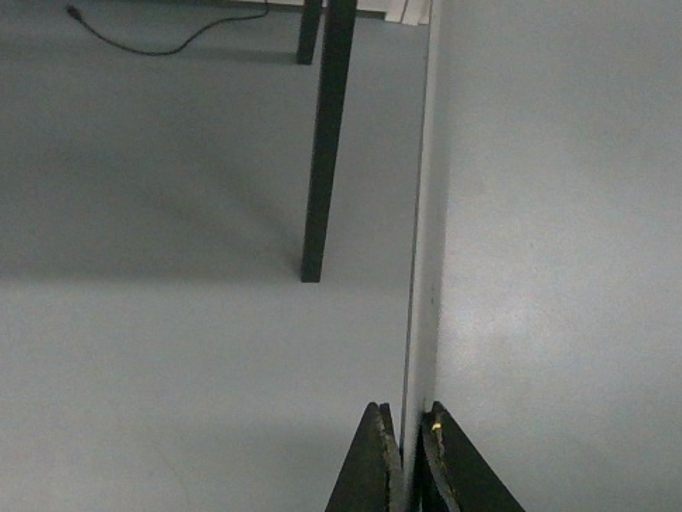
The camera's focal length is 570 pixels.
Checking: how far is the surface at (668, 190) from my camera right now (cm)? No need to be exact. Approx. 12 cm
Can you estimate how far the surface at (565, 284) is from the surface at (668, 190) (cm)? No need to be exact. Approx. 3 cm
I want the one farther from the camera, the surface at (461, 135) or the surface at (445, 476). The surface at (461, 135)
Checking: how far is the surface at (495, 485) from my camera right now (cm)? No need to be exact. Approx. 7 cm
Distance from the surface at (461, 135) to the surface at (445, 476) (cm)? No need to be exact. Approx. 7 cm
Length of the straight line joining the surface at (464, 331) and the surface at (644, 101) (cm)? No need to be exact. Approx. 7 cm
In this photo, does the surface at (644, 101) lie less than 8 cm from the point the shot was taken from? No
